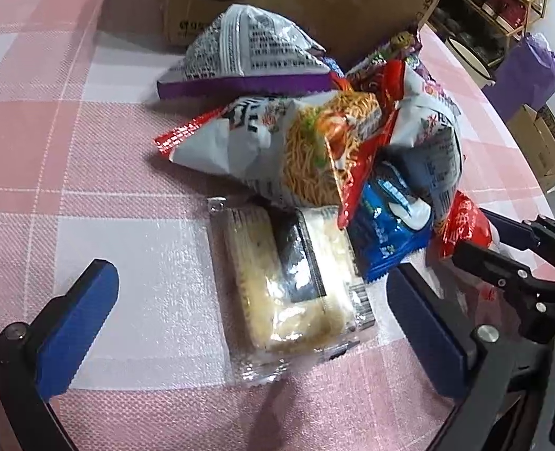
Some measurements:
In the depth comparison of the spot at (84,363) and the spot at (37,47), the closer one is the spot at (84,363).
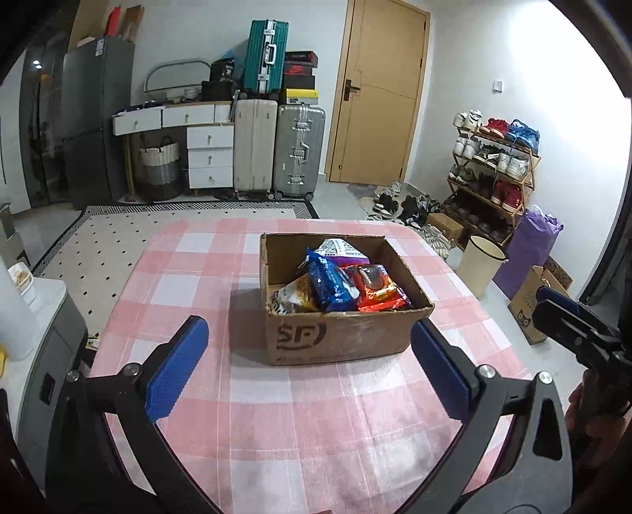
In the depth comparison of the spot at (466,165) and the spot at (414,443), the closer one is the spot at (414,443).
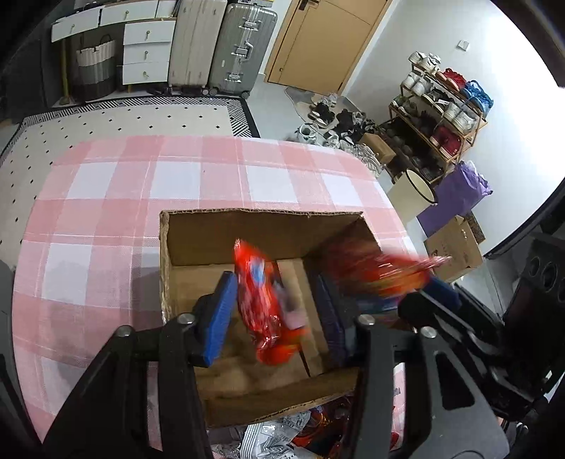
In the depth comparison of the spot at (374,106) and the spot at (267,56), the closer one is the spot at (267,56).
